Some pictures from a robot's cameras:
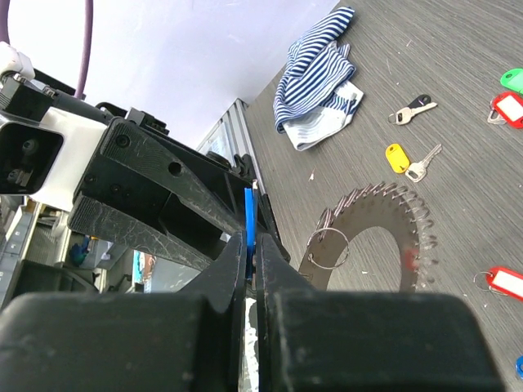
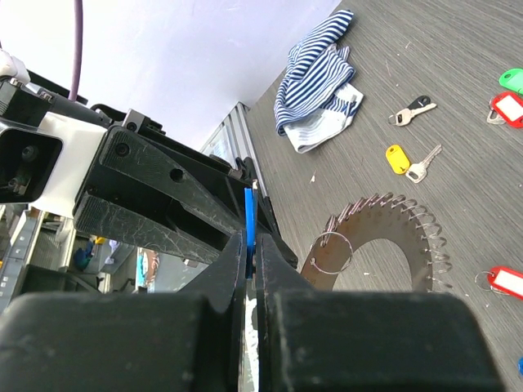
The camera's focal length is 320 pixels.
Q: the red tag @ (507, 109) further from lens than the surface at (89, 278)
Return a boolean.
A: false
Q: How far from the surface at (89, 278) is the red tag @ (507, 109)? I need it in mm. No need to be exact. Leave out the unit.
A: 3741
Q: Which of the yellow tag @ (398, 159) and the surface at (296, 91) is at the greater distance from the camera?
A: surface at (296, 91)
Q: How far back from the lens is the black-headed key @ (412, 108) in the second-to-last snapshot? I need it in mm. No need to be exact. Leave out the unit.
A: 430
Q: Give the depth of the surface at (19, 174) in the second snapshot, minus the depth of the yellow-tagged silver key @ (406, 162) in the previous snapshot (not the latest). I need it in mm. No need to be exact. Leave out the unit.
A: -244
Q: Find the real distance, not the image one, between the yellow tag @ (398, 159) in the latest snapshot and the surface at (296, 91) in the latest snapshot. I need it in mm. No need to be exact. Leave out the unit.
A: 249
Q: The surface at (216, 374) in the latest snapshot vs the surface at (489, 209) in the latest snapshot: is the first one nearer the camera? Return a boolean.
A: true
